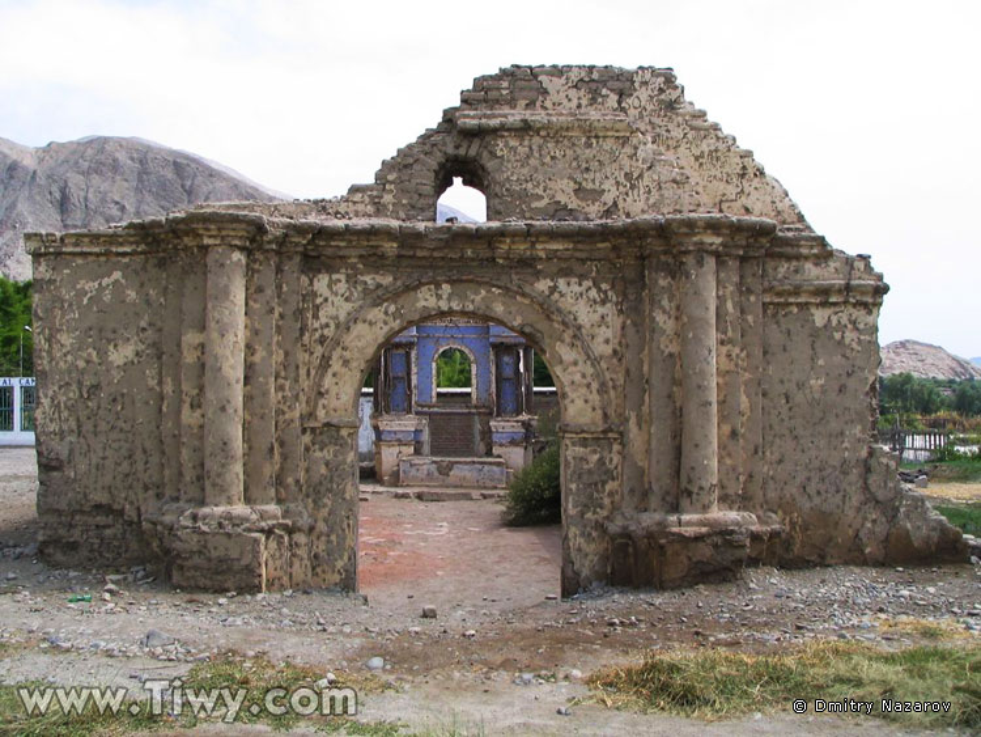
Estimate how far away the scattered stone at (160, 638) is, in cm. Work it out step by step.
Opposite edges: (142, 640), (175, 640)
Physical size ≈ 22.1 cm
Apparent size = 175 - 142 = 33 px
Focal length ≈ 840 px
Distance = focal length * physical size / apparent size = 840 * 22.1 / 33 = 562.5 cm
